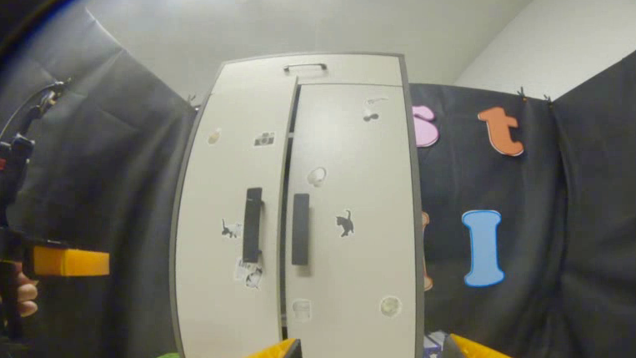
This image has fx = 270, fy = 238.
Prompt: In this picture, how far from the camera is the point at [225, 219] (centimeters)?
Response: 23.2 cm.

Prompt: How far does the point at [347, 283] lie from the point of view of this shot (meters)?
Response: 0.194 m.

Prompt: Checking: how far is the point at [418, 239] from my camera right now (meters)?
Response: 0.203 m.

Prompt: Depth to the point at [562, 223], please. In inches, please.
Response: 12.8 in.

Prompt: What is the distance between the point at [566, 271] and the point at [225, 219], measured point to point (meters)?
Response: 0.546 m.

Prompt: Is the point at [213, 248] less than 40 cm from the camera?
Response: Yes.

